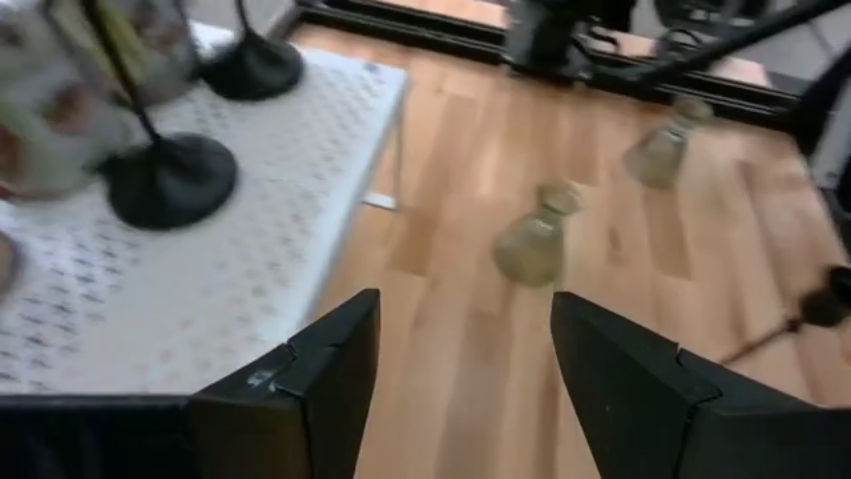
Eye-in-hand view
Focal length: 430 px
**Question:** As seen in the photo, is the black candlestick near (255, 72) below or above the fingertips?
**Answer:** above

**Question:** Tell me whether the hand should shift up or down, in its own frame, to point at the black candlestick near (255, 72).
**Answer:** up

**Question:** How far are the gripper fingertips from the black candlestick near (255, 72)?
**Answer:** 10.1 inches

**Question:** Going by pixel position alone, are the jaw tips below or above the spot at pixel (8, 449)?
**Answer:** above

